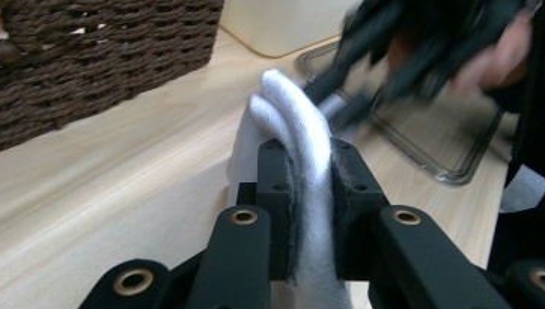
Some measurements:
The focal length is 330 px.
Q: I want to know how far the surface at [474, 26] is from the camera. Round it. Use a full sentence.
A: Relative to the camera, the surface at [474, 26] sits at a depth of 18 centimeters.
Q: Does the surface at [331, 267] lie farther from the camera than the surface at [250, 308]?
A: yes
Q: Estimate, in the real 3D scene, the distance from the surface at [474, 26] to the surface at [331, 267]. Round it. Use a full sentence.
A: Measured point to point, the surface at [474, 26] and the surface at [331, 267] are 17 centimeters apart.
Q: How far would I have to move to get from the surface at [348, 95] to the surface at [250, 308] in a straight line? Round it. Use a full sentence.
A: The segment joining the surface at [348, 95] and the surface at [250, 308] has a length of 30 centimeters.
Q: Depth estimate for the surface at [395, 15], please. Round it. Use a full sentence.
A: From where the picture was taken, the surface at [395, 15] is about 20 centimeters away.
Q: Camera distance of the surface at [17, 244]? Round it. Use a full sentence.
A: The depth of the surface at [17, 244] is 15 centimeters.
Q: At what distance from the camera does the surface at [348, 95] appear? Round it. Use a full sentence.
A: The surface at [348, 95] is at a depth of 33 centimeters.
